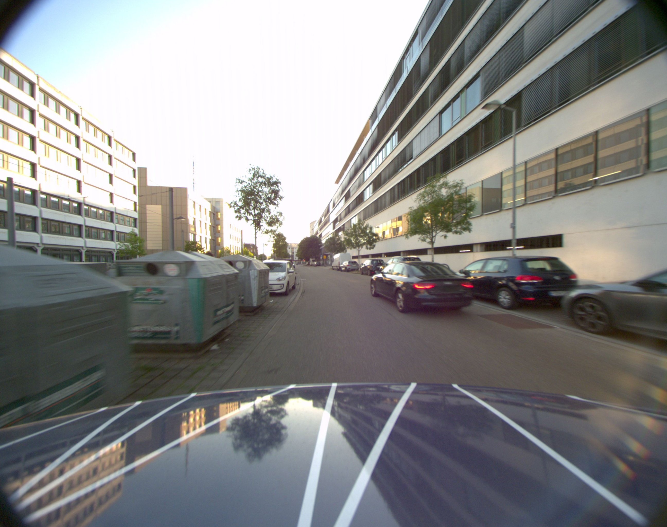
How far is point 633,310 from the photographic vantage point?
3640 mm

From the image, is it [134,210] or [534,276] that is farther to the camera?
[134,210]

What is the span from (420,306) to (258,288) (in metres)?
4.14

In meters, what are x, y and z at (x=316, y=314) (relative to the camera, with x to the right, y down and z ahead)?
(-0.56, 1.48, 7.14)

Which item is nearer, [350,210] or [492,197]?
[492,197]

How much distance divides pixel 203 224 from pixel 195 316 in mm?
81082

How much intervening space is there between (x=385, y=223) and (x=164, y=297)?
94.6 ft

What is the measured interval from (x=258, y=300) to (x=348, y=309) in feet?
9.62

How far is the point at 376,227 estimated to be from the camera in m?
34.9

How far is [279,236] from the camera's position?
26386mm

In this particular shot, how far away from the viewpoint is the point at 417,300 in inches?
212

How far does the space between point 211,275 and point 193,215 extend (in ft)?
238

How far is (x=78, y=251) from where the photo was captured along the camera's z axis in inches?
1321

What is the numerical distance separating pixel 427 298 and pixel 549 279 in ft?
11.5

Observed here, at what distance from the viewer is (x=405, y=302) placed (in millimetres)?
6157

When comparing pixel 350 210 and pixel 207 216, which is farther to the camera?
pixel 207 216

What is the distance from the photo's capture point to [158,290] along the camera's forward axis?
10.9 feet

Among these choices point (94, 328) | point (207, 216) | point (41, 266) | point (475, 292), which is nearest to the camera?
point (94, 328)

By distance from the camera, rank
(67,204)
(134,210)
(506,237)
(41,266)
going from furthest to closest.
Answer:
(134,210) > (67,204) > (41,266) > (506,237)

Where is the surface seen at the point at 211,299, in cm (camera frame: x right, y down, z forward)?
(-196, 53, 371)

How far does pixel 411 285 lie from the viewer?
19.1 feet

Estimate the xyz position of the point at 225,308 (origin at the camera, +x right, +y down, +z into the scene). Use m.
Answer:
(-1.98, 0.76, 4.24)

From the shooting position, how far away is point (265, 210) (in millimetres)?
11864
